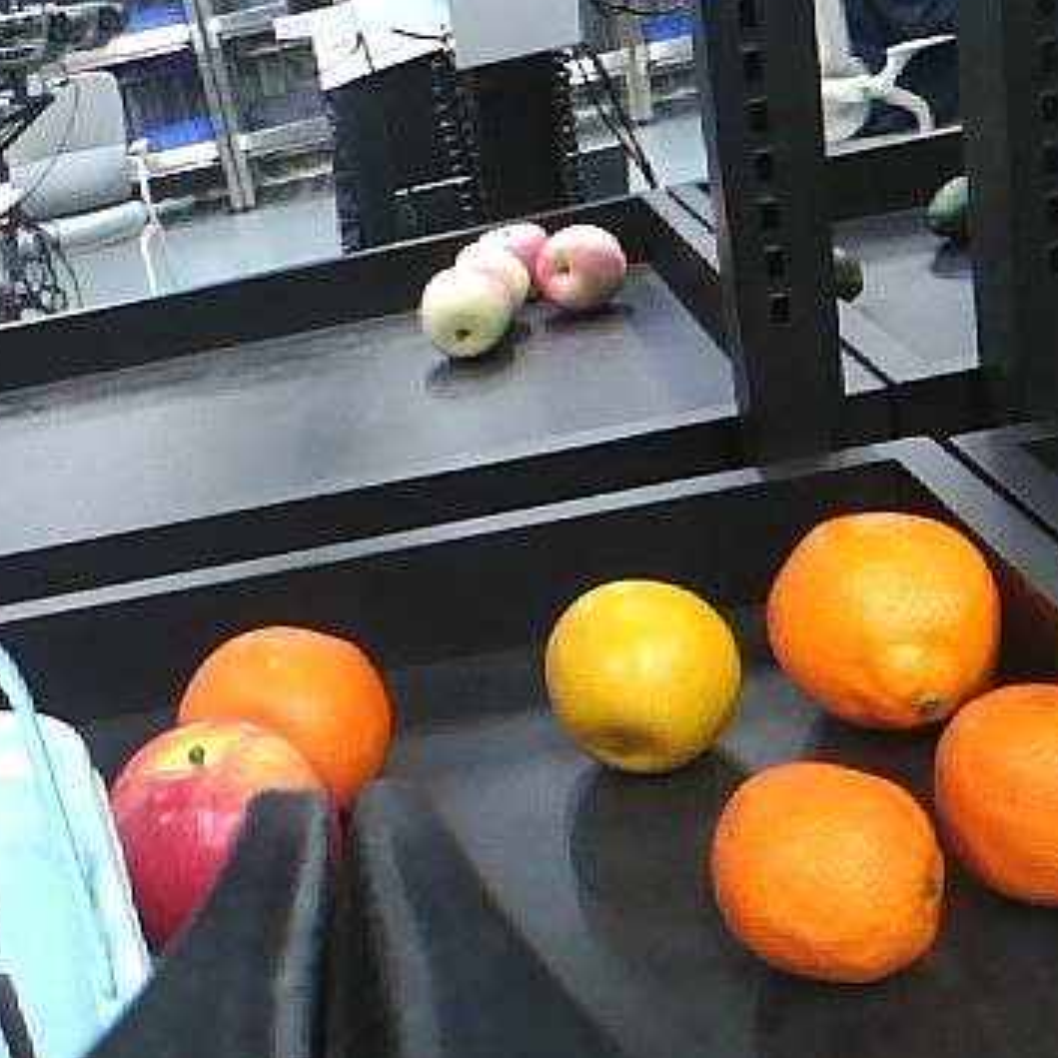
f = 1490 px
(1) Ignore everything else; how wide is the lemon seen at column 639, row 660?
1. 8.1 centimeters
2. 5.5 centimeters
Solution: 1. 8.1 centimeters
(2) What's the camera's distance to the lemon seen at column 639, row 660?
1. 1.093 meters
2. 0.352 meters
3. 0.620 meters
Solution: 3. 0.620 meters
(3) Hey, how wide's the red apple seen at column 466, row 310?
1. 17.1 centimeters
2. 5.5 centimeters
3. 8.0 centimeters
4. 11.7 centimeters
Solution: 3. 8.0 centimeters
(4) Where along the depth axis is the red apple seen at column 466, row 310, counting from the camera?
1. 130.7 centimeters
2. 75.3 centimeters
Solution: 1. 130.7 centimeters
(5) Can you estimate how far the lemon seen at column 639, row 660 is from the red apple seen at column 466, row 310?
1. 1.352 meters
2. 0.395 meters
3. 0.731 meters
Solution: 3. 0.731 meters
